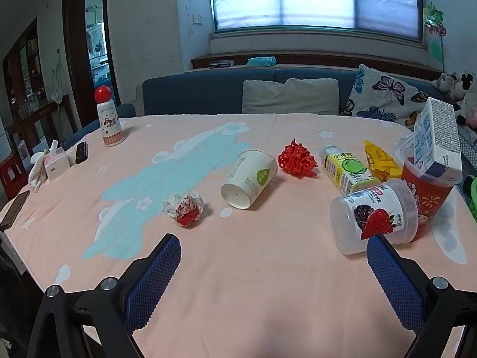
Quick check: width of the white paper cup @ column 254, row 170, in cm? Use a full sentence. Edge to edge, the white paper cup @ column 254, row 170 spans 5.3 centimeters.
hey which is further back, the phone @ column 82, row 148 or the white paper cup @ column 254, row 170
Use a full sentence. Between the phone @ column 82, row 148 and the white paper cup @ column 254, row 170, the greater distance from the camera belongs to the phone.
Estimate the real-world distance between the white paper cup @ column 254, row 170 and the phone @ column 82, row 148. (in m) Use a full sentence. distance from the white paper cup @ column 254, row 170 to the phone @ column 82, row 148 is roughly 0.653 meters
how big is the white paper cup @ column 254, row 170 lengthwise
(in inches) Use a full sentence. In the real world, the longest dimension of the white paper cup @ column 254, row 170 is about 3.9 inches.
